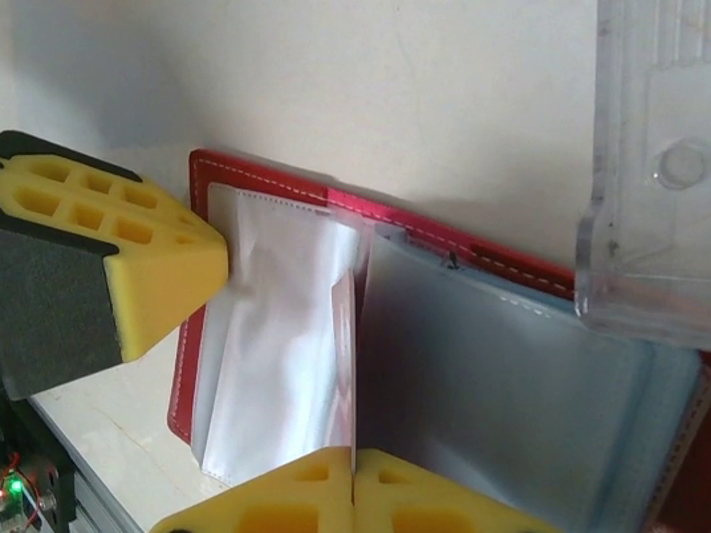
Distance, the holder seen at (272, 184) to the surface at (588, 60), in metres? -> 0.084m
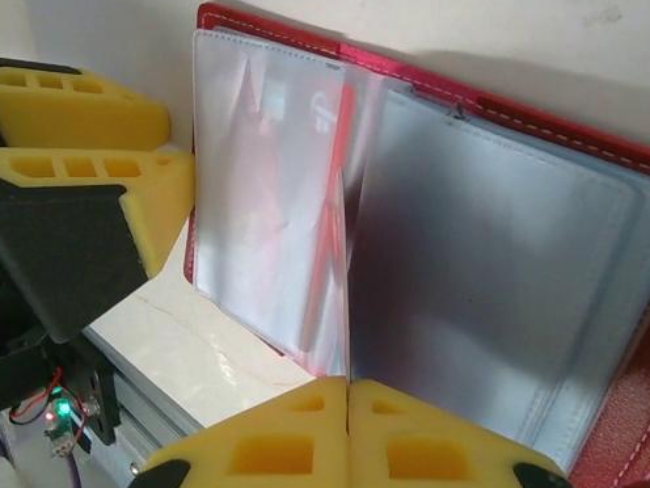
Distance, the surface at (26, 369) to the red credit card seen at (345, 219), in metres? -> 0.334m
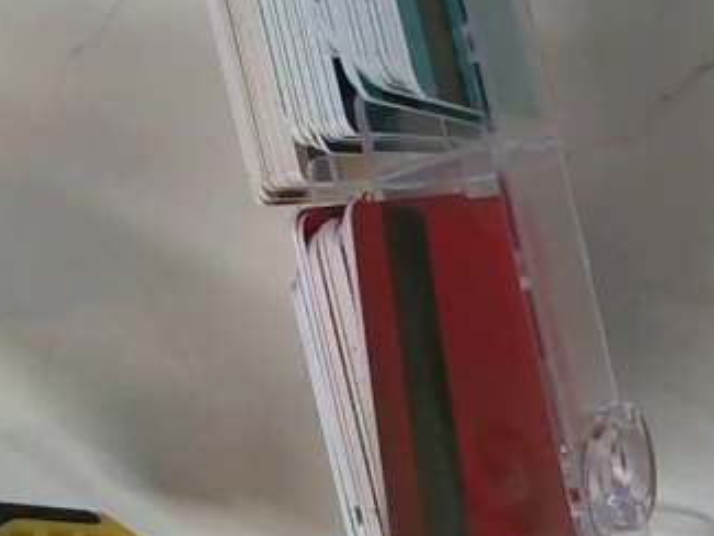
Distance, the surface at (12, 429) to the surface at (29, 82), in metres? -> 0.151m
